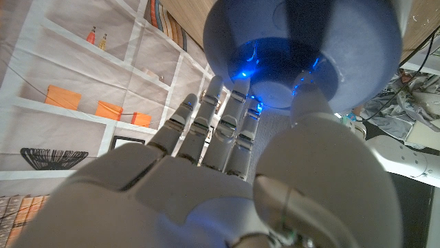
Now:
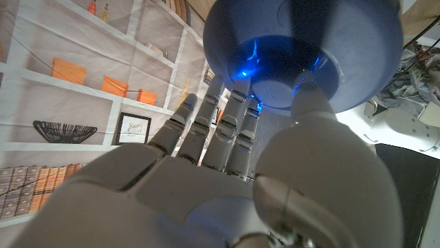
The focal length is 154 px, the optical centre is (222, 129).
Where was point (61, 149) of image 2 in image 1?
[48, 176]
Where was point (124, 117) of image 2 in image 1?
[117, 140]
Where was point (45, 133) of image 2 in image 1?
[32, 161]
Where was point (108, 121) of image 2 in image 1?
[101, 145]
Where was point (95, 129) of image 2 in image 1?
[86, 153]
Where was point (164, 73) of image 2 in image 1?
[160, 96]
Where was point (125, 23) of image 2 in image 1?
[123, 51]
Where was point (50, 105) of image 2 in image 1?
[40, 131]
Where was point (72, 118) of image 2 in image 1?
[62, 143]
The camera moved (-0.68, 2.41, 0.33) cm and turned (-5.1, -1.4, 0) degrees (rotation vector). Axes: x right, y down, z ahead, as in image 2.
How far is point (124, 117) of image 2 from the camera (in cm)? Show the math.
In image 1: (117, 140)
Lens distortion: small
Without the rotation = (117, 140) rotated by (5.1, 1.4, 0) degrees = (123, 126)
Shift in y = 126 - 117 = 9 px, too small to triangulate
Depth by eye: about 47.8 cm
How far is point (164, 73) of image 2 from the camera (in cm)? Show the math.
In image 1: (160, 96)
Lens distortion: small
Without the rotation = (160, 96) rotated by (5.1, 1.4, 0) degrees = (163, 82)
Shift in y = 82 - 73 = 9 px, too small to triangulate
Depth by eye: about 55.6 cm
